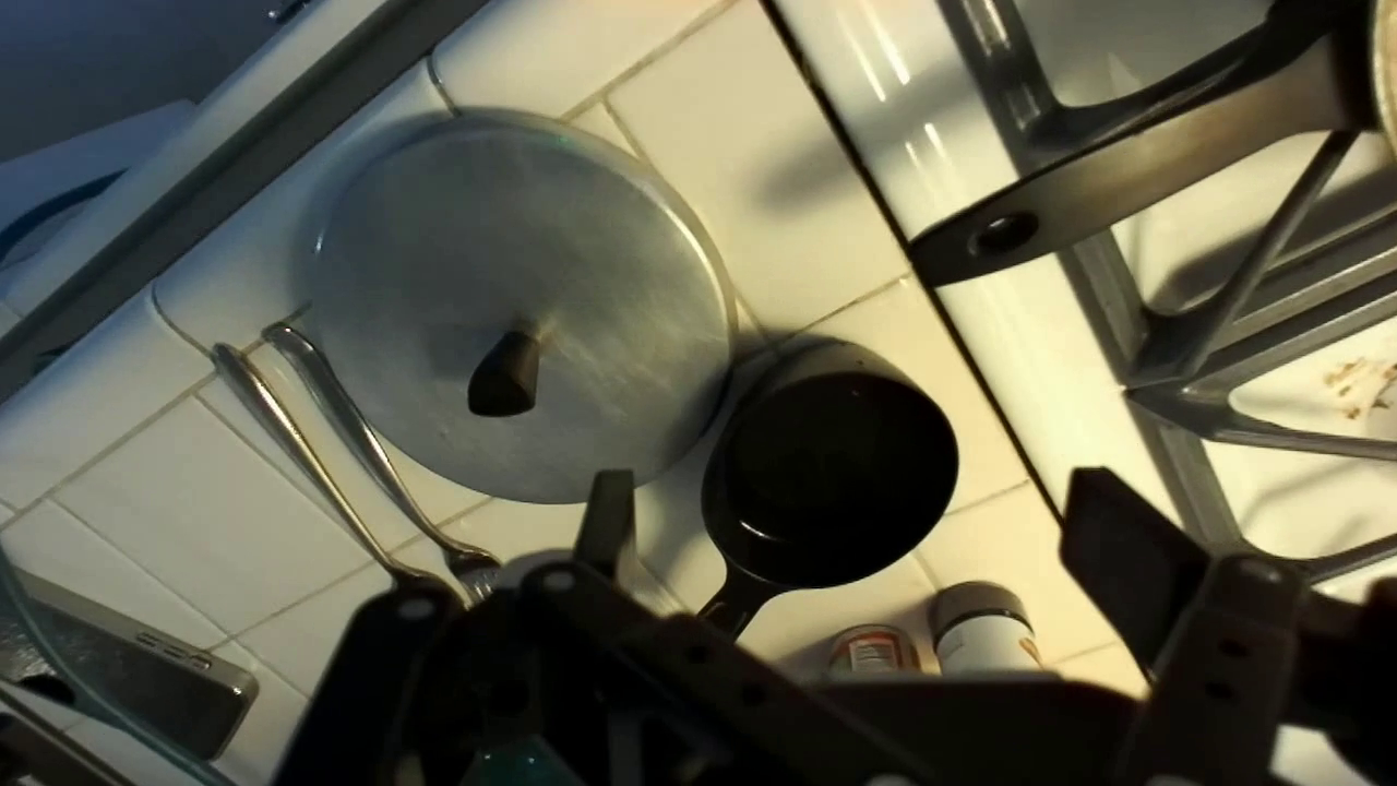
How much distance lies between the black pan located at (836, 460) and the long black handle located at (502, 391), point to point?
A. 27 millimetres B. 127 millimetres C. 58 millimetres D. 277 millimetres
B
Could you check which is nearer to the camera, the black pan located at (836, 460) or the long black handle located at (502, 391)?
A. the black pan B. the long black handle
B
Grasp planning: width of the black pan located at (836, 460)?
A. 136 millimetres B. 49 millimetres C. 96 millimetres D. 68 millimetres
C
In this image, is the long black handle located at (502, 391) narrower than 50 millimetres?
A. Yes B. No
A
